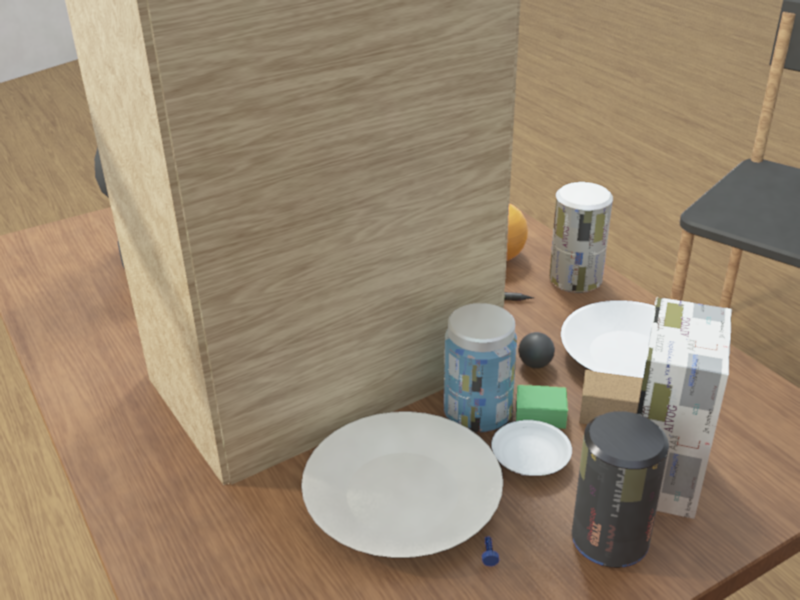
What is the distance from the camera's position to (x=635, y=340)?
1.01m

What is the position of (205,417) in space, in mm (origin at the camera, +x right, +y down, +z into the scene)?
(-177, 107, 810)

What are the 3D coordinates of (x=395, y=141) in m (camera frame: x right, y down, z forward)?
(-0.004, -0.135, 0.761)

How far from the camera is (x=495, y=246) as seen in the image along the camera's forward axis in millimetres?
893

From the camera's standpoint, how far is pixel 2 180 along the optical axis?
3.25m

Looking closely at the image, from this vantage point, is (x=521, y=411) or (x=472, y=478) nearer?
(x=472, y=478)

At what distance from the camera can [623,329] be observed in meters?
1.02

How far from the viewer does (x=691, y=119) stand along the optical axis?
360.0 centimetres

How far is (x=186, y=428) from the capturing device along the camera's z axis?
0.89m

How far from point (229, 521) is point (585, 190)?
0.56 metres

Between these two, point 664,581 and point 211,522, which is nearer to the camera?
point 664,581

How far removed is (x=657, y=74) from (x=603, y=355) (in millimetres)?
3376

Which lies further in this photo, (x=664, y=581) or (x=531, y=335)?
(x=531, y=335)

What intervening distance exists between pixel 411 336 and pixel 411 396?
0.08m

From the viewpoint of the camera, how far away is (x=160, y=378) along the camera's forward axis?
0.92 metres

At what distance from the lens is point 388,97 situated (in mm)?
736
